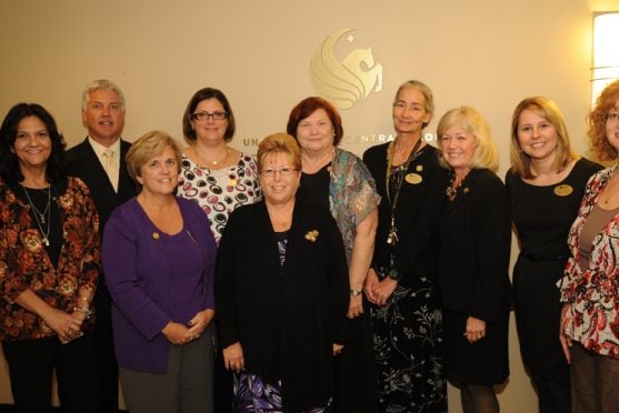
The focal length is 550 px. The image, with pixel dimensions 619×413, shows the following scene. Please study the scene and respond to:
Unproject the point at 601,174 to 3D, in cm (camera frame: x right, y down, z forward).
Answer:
(120, -13, 219)

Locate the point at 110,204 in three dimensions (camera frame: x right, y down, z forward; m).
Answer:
(-1.05, -0.01, 3.05)

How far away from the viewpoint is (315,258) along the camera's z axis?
8.16 ft

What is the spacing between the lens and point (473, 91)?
3.31m

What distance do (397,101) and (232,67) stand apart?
3.92 ft

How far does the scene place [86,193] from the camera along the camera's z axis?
8.99ft

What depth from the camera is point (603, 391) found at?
198 centimetres

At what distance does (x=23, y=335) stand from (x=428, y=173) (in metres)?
2.03

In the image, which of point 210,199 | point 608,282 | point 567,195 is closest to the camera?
point 608,282

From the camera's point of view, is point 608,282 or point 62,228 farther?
point 62,228

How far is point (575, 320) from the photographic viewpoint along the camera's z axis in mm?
2090

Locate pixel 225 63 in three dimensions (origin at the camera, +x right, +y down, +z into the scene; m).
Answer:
(-0.52, -0.90, 3.59)

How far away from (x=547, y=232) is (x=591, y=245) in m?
0.39

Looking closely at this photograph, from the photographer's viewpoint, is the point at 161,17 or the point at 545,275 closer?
the point at 545,275

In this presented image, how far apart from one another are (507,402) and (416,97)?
2.01m

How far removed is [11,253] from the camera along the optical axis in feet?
8.33

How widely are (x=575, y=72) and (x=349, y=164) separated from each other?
152 centimetres

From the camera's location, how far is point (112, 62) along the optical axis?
3.75 m

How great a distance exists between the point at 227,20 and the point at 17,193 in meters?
1.68

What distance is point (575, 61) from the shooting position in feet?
10.4

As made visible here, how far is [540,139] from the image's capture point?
246 centimetres

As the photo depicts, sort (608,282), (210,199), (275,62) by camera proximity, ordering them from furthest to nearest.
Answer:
(275,62) → (210,199) → (608,282)

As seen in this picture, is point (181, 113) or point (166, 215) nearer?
point (166, 215)
